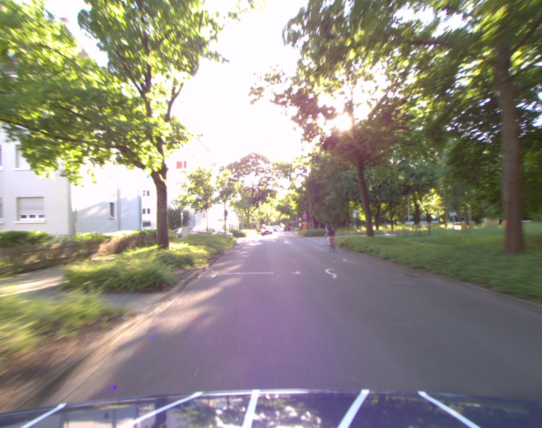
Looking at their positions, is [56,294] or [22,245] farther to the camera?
[22,245]

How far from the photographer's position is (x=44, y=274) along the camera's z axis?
407 inches

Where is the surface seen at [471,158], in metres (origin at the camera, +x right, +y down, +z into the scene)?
(9.73, -2.69, 16.41)

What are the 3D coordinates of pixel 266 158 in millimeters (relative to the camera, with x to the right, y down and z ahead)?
(-1052, -9521, 57049)

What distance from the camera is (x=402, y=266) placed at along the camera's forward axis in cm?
1171

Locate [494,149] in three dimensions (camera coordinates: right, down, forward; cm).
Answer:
(879, -253, 1339)

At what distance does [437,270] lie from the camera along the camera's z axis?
9.67 metres

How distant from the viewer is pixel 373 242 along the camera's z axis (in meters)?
17.4

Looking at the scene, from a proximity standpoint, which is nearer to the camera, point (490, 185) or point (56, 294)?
point (56, 294)

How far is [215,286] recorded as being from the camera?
29.6ft

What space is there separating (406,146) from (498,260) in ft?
41.6

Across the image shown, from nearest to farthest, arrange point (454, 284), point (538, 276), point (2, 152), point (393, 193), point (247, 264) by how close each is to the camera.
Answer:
point (538, 276)
point (454, 284)
point (247, 264)
point (2, 152)
point (393, 193)

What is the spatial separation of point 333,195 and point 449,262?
35843 millimetres

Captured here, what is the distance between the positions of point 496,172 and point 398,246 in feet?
17.3

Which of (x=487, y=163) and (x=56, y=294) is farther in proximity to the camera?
(x=487, y=163)

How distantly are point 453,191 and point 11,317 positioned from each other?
85.7 ft

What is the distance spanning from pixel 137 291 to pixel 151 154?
525cm

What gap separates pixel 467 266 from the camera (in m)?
8.83

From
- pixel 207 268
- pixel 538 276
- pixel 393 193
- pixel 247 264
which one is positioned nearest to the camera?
pixel 538 276

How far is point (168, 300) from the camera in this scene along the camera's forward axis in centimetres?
738

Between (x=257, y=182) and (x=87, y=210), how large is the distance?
41880mm

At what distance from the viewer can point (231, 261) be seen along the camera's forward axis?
50.4ft

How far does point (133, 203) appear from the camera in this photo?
26.6 metres
